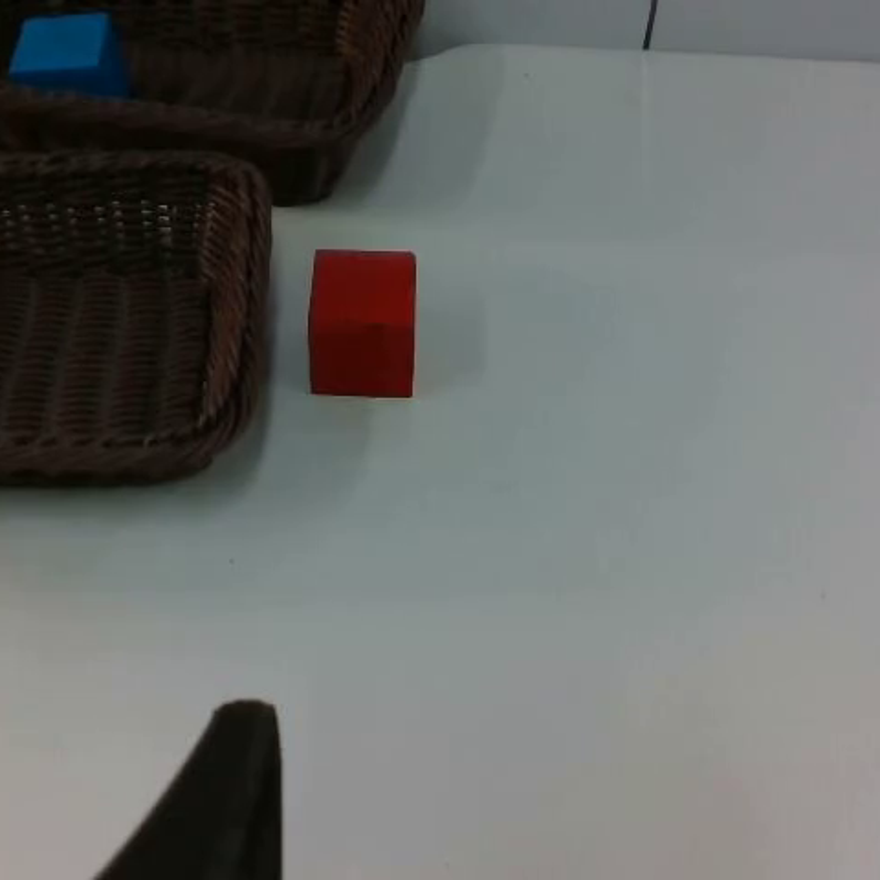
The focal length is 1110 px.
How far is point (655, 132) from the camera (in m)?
0.655
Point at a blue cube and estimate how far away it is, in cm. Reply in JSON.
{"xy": [65, 54], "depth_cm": 60.6}
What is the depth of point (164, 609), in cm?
45.2
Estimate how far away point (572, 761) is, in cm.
40.5
